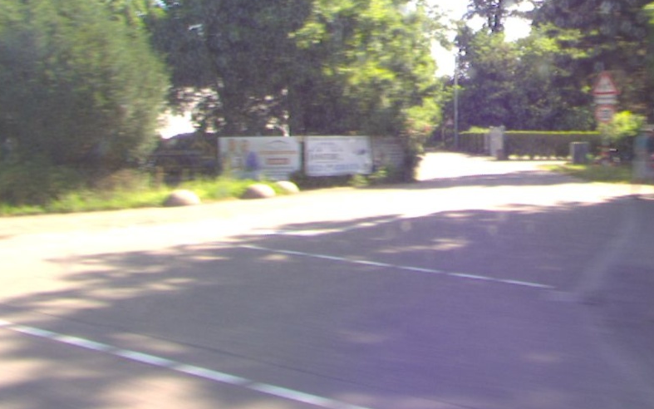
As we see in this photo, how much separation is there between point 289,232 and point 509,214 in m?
4.38

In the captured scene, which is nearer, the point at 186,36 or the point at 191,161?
the point at 191,161

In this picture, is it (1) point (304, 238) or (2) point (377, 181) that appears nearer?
(1) point (304, 238)

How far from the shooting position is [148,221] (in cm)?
1653

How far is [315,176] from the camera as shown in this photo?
25.8m

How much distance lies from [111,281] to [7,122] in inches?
495

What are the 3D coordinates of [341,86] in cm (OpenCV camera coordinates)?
(51, -370, 2687)

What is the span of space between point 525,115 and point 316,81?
155 ft

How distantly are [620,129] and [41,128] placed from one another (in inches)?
1020

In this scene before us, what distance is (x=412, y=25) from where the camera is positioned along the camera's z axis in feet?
89.8

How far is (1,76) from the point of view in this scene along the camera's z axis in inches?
792

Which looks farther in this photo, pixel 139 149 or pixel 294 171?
pixel 294 171

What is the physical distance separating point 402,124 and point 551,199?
10030 millimetres

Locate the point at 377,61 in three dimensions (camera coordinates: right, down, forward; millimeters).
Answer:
(1683, -4539, 26864)

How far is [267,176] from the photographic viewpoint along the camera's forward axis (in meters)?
26.0

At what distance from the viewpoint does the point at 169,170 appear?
26372 mm

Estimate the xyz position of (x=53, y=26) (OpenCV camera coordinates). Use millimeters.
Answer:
(-6236, -4025, 20208)

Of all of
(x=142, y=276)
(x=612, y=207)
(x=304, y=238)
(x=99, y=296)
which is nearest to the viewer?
(x=99, y=296)

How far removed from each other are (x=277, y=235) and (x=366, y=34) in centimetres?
1513

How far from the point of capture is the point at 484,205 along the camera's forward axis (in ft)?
54.5

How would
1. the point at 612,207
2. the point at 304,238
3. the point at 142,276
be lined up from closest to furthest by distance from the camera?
the point at 142,276, the point at 304,238, the point at 612,207

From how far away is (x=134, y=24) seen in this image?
2650 cm

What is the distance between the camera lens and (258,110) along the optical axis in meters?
28.0
